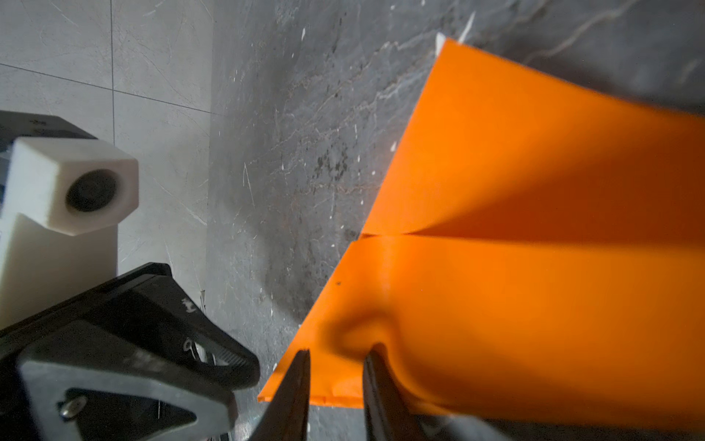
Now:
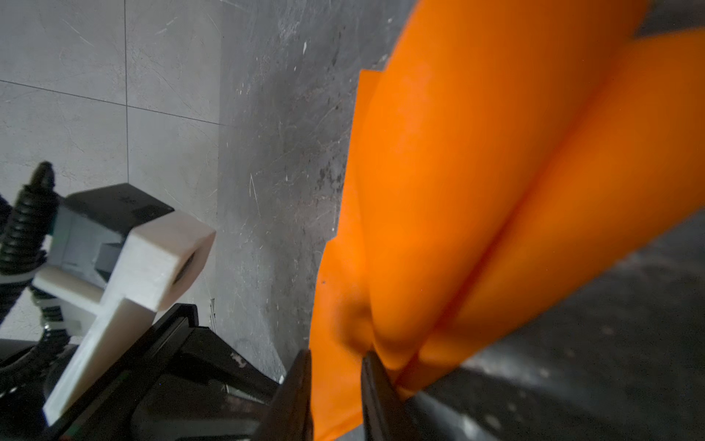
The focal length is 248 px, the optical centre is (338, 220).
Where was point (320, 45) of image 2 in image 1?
[319, 31]
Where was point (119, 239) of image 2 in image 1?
moved
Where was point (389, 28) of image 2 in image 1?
[392, 15]
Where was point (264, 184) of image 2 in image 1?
[259, 173]
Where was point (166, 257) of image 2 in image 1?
moved
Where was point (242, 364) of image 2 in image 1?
moved
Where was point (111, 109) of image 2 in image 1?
[96, 93]
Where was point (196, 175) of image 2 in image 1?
[186, 164]
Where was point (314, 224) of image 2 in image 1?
[311, 213]
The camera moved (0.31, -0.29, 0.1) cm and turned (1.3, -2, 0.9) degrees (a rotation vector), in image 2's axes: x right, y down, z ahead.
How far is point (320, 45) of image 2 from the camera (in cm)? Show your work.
Match in image 1: (319, 31)
Lens distortion: small, but non-square pixels can throw off triangulation
Estimated depth ~ 13.6 cm
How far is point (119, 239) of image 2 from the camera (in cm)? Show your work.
Match in image 1: it moved, so can't triangulate
Estimated depth ~ 8.6 cm
